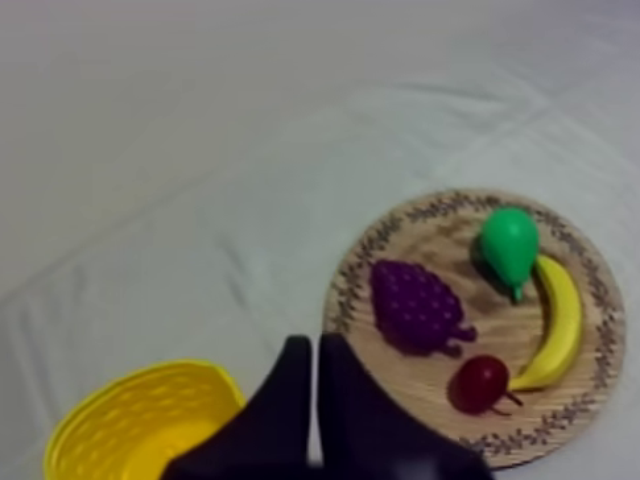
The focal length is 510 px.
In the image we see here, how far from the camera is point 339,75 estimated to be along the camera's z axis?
0.710 m

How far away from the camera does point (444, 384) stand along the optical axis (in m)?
0.483

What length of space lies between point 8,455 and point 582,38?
109.7 centimetres

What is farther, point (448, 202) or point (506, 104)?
point (506, 104)

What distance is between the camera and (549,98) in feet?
2.320

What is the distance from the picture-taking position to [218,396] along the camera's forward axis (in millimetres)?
444

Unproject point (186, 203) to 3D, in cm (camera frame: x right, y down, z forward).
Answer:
(-17.6, -4.8, 66.0)

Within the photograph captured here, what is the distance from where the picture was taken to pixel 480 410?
450 mm

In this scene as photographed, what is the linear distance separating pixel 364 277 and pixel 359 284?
10 mm

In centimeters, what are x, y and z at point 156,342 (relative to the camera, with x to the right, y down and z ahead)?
(-18.4, 11.5, 54.7)

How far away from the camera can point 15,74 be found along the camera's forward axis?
44.6cm

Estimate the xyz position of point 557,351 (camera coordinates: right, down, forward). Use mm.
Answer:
(233, 108, 452)

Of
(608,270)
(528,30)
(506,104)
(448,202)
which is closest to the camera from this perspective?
(608,270)

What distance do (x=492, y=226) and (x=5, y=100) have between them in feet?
1.770

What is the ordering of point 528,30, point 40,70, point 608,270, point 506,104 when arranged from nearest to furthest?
point 40,70
point 608,270
point 506,104
point 528,30

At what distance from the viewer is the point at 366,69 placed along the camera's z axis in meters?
0.729

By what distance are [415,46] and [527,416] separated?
56.4 cm

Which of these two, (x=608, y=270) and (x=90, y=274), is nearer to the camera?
(x=608, y=270)

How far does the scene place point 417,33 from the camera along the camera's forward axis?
735 millimetres

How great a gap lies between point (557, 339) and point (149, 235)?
500 millimetres

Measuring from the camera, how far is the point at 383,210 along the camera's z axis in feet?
2.024

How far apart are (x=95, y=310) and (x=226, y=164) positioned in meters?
0.265

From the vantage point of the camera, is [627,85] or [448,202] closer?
[448,202]
